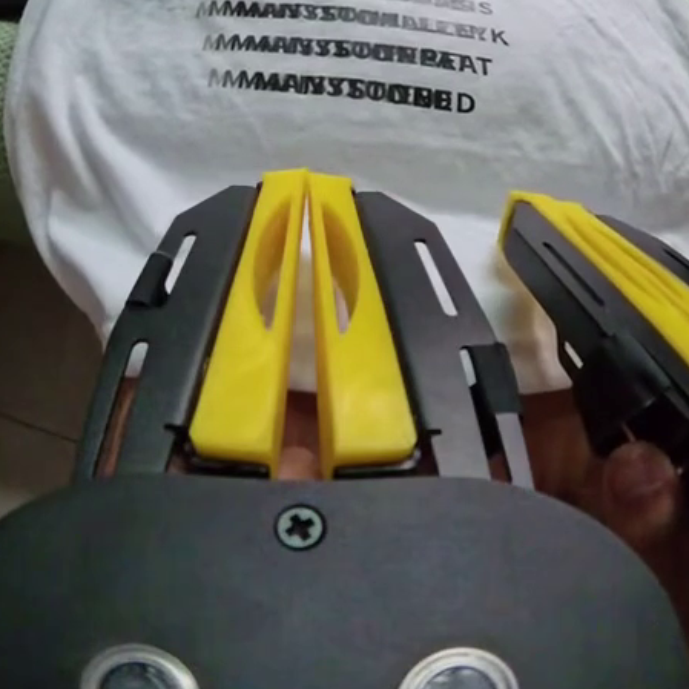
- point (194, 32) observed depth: 19.0 cm.
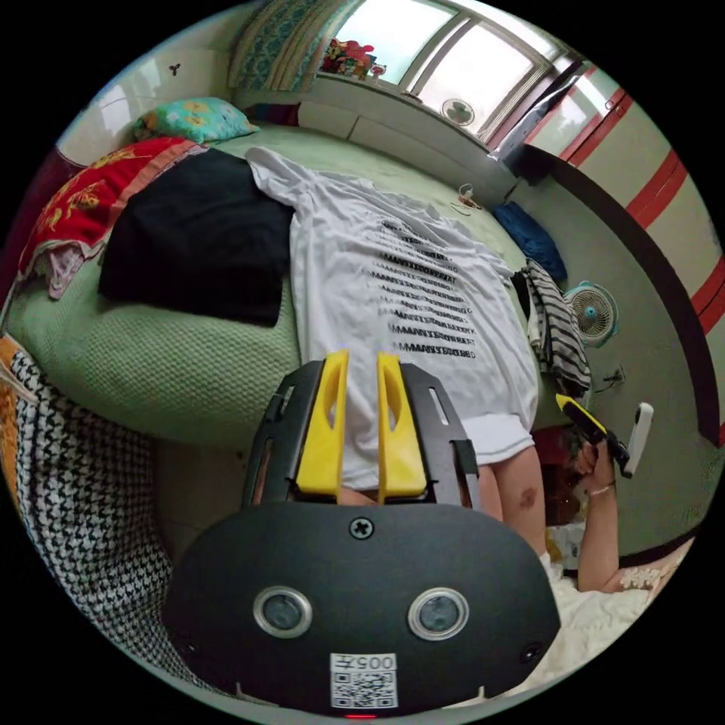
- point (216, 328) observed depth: 20.0 cm.
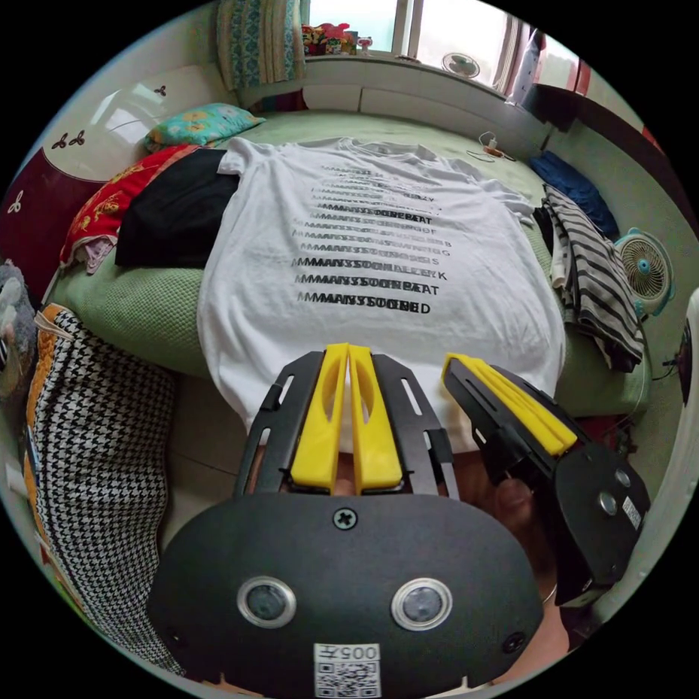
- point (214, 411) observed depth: 58.2 cm.
